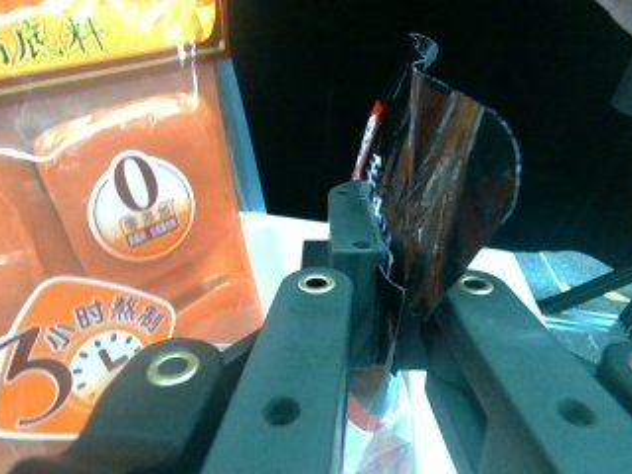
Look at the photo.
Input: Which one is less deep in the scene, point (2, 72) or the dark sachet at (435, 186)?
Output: the dark sachet at (435, 186)
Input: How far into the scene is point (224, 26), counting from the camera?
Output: approximately 16.1cm
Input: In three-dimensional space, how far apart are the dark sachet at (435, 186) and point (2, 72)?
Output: approximately 11.9cm
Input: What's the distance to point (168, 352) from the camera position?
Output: approximately 6.5cm
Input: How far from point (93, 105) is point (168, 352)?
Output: approximately 10.0cm
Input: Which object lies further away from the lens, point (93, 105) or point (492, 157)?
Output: point (93, 105)
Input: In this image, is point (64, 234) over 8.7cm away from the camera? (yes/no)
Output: yes
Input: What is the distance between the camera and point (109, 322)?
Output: approximately 14.8cm
